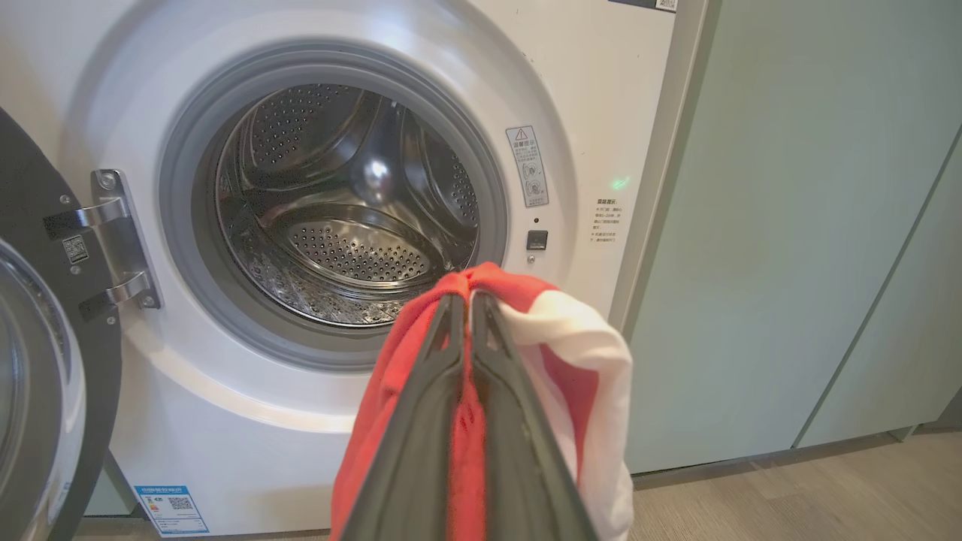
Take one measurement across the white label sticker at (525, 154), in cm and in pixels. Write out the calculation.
Real size ≈ 8.1 cm
Edge pixels: (518, 127), (539, 205)
Size in the image = sqrt((539 - 518)^2 + (205 - 127)^2) = 81 px
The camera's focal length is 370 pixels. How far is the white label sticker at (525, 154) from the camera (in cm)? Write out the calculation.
Depth = focal length * real size / size in the image = 370 * 8.1 / 81 = 37.0 cm
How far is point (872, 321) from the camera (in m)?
0.551
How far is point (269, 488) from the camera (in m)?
0.486
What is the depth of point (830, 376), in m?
0.589
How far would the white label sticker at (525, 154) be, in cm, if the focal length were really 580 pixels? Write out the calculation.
Depth = focal length * real size / size in the image = 580 * 8.1 / 81 = 58.0 cm
